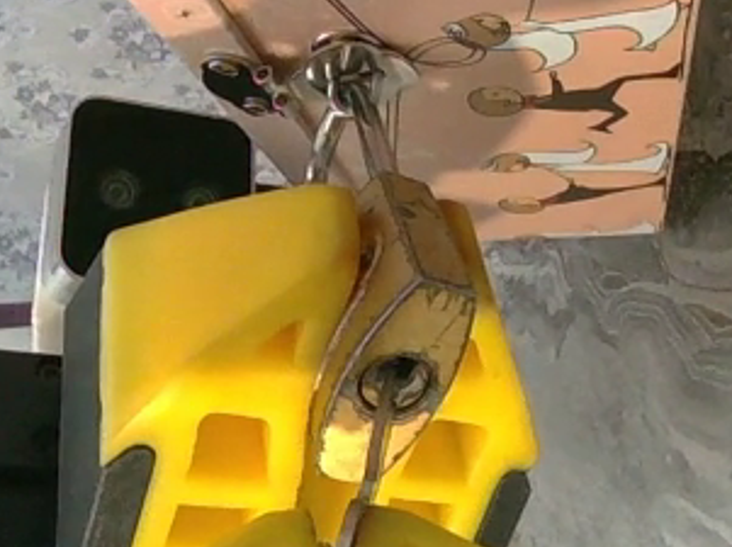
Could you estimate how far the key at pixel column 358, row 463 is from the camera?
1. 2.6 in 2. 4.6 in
2
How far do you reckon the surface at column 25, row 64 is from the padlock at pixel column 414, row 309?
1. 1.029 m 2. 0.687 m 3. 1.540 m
2
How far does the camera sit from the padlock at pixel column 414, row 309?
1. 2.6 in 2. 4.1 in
2
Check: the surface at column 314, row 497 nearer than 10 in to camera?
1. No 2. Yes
2
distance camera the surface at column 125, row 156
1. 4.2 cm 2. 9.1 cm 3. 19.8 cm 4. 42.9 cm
3
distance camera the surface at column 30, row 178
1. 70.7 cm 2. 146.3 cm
1
